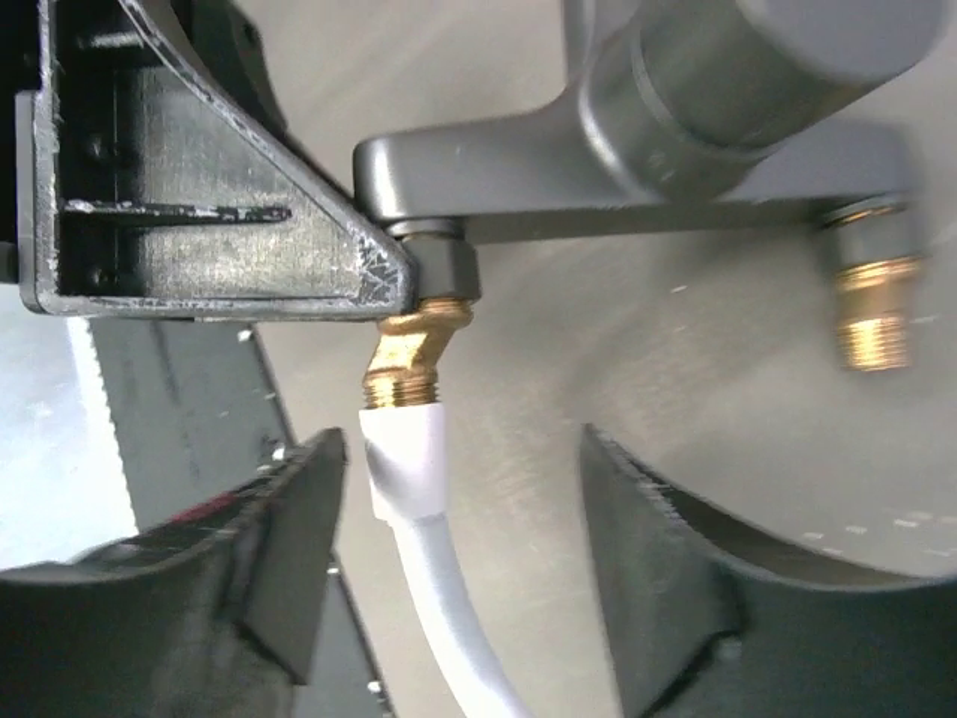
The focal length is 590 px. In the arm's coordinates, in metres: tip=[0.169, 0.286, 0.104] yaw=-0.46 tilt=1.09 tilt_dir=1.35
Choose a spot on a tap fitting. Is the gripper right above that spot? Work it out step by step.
Tap fitting: at (643, 166)
Where the gripper would land: (562, 452)
Error right in the image ≈ 0.048 m
Error up in the image ≈ 0.064 m
Image right, in the arm's axes = (cos(yaw), sin(yaw)) = (cos(-0.46), sin(-0.46)) = (0.896, -0.444)
Image up, in the arm's axes = (-sin(yaw), cos(yaw)) = (0.444, 0.896)
Move = error right · image right + error up · image up = 0.048 · (0.896, -0.444) + 0.064 · (0.444, 0.896) = (0.071, 0.036) m
Goal = tip + move = (0.169, 0.286) + (0.071, 0.036) = (0.240, 0.322) m
Length of the move = √(0.071² + 0.036²) = 0.080 m
Lined up (within 0.02 m)? 0.080 ≥ 0.02, so no
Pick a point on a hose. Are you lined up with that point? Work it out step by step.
Hose: at (450, 614)
Where the gripper would land: (562, 452)
Error right in the image ≈ -0.006 m
Error up in the image ≈ -0.043 m
Image right, in the arm's axes = (cos(yaw), sin(yaw)) = (cos(-0.46), sin(-0.46)) = (0.896, -0.444)
Image up, in the arm's axes = (-sin(yaw), cos(yaw)) = (0.444, 0.896)
Move = error right · image right + error up · image up = -0.006 · (0.896, -0.444) + (-0.043) · (0.444, 0.896) = (-0.024, -0.036) m
Goal = tip + move = (0.169, 0.286) + (-0.024, -0.036) = (0.145, 0.250) m
Length of the move = √((-0.024)² + (-0.036)²) = 0.043 m
Lined up (within 0.02 m)? 0.043 ≥ 0.02, so no
